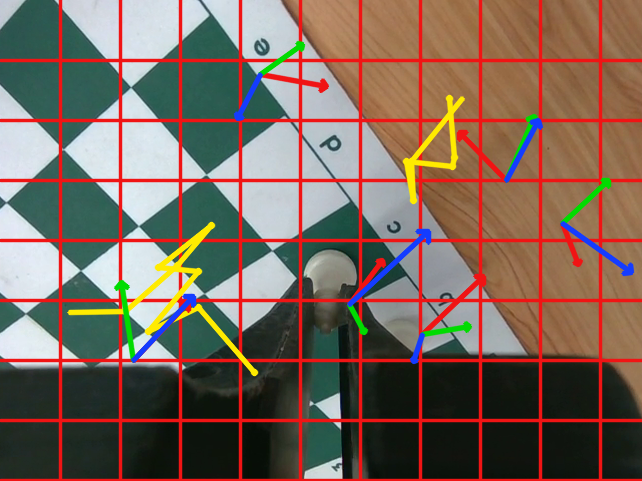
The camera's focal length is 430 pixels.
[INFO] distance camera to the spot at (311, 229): 16 cm
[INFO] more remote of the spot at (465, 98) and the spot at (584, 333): The spot at (584, 333)
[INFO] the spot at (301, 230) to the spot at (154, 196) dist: 6 cm
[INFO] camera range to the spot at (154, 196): 16 cm
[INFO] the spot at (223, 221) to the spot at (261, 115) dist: 4 cm
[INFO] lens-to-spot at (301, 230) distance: 16 cm
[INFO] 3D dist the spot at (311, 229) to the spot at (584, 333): 12 cm
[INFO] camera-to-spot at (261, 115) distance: 14 cm
